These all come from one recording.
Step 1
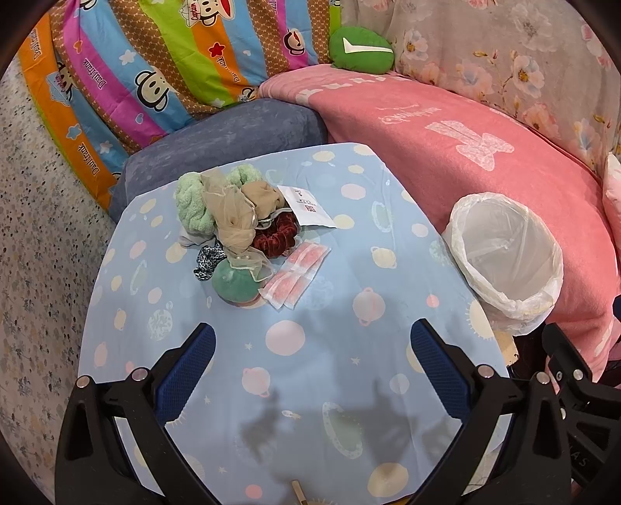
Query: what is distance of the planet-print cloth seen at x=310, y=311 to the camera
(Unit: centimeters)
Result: 29.4 centimetres.
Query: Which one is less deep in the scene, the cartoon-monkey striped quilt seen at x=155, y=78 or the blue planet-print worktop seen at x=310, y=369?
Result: The blue planet-print worktop.
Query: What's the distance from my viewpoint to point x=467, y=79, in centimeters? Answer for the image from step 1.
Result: 68.9 centimetres.
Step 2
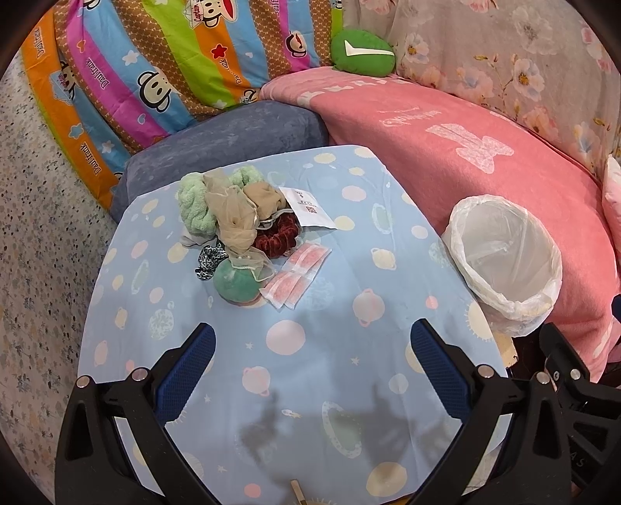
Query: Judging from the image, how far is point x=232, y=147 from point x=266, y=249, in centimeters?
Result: 50.3 centimetres.
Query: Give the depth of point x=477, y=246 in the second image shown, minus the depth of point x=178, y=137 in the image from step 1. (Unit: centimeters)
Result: -31.0 centimetres.
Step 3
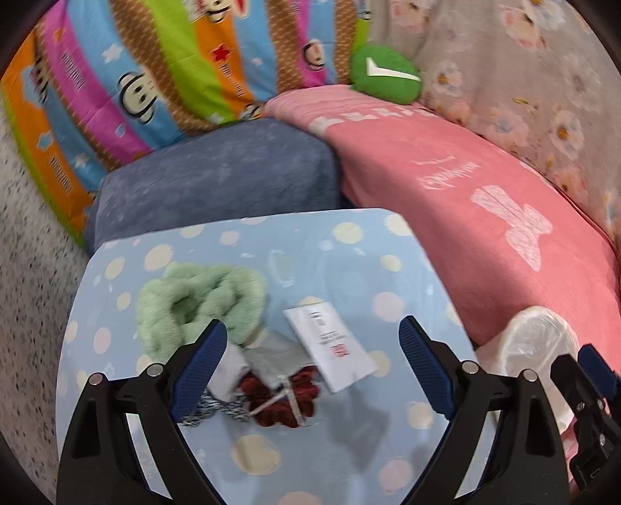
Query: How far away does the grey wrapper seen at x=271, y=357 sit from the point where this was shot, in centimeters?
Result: 23.2 centimetres.
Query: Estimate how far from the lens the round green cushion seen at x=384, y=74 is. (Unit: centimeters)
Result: 83.5 centimetres.
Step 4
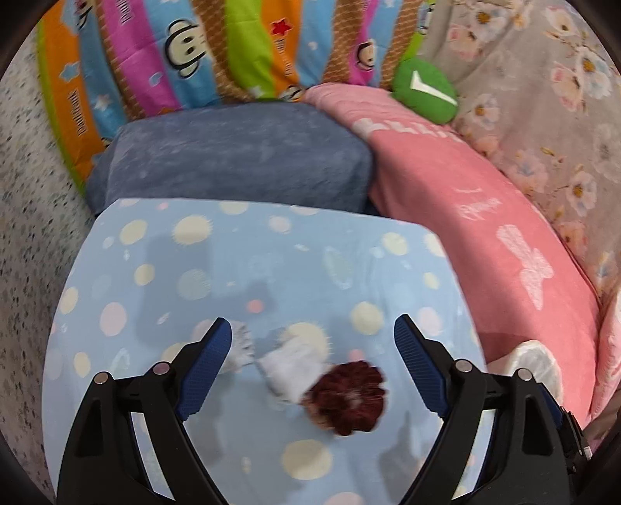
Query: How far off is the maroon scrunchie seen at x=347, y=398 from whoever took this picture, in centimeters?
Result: 20.2 centimetres.
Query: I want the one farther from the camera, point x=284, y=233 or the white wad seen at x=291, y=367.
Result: Point x=284, y=233.
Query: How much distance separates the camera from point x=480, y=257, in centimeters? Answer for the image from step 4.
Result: 41.9 centimetres.
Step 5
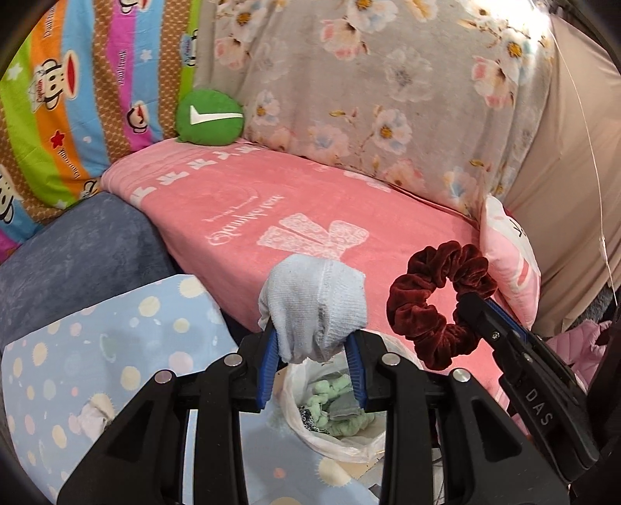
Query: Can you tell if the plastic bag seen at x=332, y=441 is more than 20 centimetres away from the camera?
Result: Yep.
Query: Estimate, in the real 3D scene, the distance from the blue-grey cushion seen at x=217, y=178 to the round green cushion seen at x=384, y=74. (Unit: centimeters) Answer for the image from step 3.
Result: 90.1 centimetres.
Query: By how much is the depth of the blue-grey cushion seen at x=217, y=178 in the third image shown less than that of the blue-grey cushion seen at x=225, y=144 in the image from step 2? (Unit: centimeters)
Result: 12.8 centimetres.
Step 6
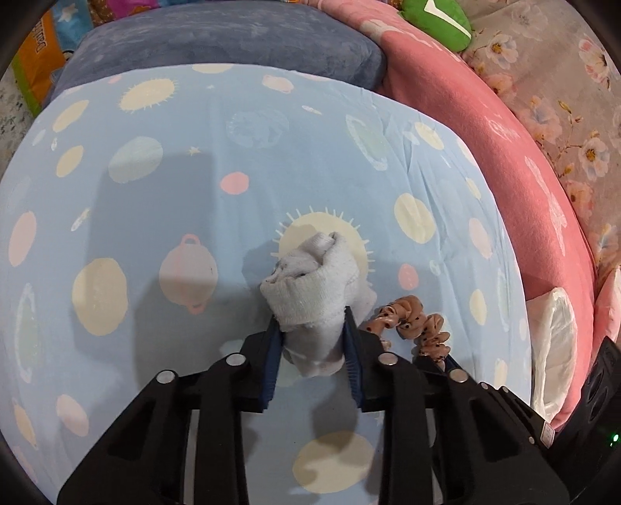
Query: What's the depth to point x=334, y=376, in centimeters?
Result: 12.5 centimetres.
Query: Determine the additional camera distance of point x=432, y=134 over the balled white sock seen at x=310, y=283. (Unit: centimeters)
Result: 17.3 centimetres.
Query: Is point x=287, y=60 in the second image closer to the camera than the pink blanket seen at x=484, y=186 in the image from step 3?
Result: Nope.
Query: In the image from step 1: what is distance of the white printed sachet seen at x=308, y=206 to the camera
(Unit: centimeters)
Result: 37.8 centimetres.
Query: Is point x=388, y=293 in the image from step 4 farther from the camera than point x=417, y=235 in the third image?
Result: Nope.
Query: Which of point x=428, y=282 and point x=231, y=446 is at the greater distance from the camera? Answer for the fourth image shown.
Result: Point x=428, y=282.
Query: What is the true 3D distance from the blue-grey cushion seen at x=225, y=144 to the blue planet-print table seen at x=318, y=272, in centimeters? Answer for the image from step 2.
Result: 57.3 centimetres.
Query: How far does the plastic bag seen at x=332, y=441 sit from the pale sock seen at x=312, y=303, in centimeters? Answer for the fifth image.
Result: 32.5 centimetres.
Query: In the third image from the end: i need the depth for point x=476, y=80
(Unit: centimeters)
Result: 68.2 centimetres.
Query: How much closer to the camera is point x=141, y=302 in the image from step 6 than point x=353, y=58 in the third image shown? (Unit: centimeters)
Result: 73.1 centimetres.
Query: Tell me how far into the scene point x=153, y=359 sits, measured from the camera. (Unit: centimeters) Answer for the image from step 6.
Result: 9.9 centimetres.
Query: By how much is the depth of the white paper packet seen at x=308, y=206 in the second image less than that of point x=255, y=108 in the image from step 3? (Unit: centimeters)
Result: 42.7 centimetres.
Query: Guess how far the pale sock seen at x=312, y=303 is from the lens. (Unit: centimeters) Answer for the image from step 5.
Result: 9.8 centimetres.
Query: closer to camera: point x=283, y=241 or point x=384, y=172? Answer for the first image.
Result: Point x=283, y=241.
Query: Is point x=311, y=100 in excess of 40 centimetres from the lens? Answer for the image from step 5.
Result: Yep.
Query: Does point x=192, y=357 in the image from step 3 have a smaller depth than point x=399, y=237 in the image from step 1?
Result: Yep.
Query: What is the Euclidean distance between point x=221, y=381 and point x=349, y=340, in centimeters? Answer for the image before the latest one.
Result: 5.4 centimetres.
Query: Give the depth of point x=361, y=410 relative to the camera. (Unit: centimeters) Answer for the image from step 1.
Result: 21.5 centimetres.
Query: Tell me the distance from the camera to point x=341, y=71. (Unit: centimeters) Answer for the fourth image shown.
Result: 74.8 centimetres.
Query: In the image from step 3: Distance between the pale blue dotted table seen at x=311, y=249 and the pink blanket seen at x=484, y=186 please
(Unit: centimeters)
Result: 47.2 centimetres.
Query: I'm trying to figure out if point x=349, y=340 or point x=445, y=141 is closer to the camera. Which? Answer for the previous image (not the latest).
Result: Point x=349, y=340.
